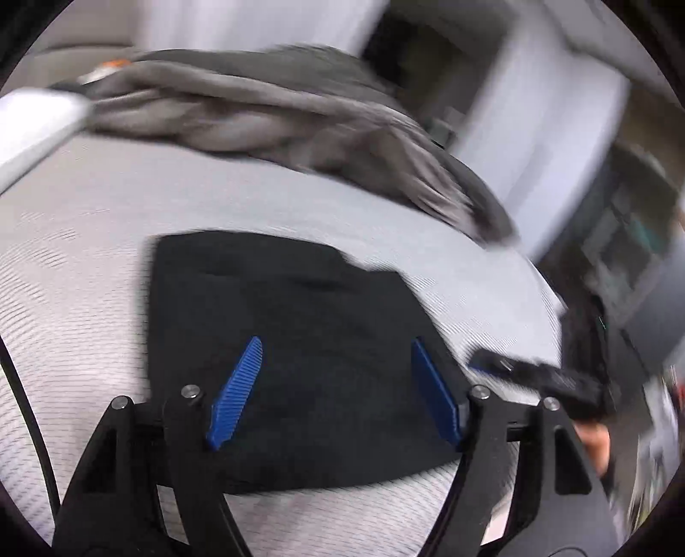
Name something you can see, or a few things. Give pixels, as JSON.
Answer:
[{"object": "pants", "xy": [291, 342]}, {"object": "bed", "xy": [85, 240]}]

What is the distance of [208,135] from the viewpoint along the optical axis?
20.23 inches

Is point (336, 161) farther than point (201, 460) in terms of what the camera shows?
Yes

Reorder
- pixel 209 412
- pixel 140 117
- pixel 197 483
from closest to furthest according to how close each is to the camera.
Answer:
pixel 197 483 → pixel 209 412 → pixel 140 117

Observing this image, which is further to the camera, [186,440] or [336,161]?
[336,161]

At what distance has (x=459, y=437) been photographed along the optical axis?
0.061 meters

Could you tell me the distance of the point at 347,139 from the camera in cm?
62.5

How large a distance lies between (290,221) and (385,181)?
0.386 meters

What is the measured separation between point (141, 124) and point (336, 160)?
0.540 metres

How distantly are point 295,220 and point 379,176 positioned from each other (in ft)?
1.170

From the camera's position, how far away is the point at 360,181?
741 millimetres

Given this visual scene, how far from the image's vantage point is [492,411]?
0.212 ft

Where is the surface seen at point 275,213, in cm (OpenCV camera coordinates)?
(-11.9, -12.2, 47.4)

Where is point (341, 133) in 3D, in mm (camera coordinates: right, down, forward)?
(6, -375, 613)

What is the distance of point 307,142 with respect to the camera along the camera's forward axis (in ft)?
2.020

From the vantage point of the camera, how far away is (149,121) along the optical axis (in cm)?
43.6

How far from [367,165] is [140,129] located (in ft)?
2.073

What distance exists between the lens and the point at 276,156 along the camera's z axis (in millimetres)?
628
